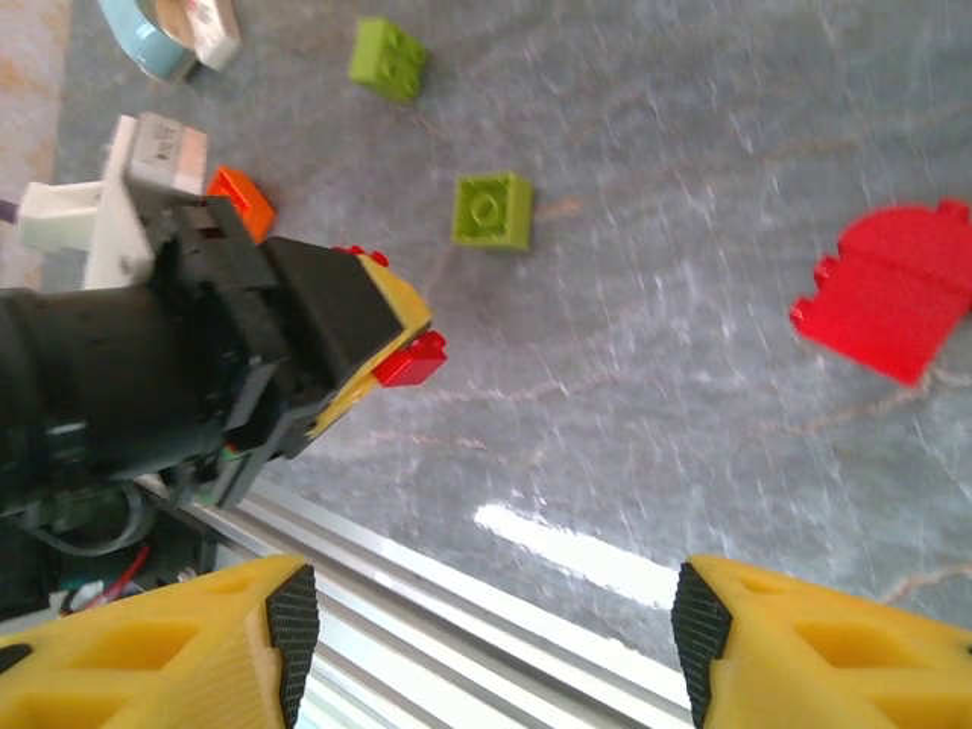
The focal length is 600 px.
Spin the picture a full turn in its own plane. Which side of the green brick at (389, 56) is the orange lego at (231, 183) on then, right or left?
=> left
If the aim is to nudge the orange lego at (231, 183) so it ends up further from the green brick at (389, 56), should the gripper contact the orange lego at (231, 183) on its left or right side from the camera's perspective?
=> right
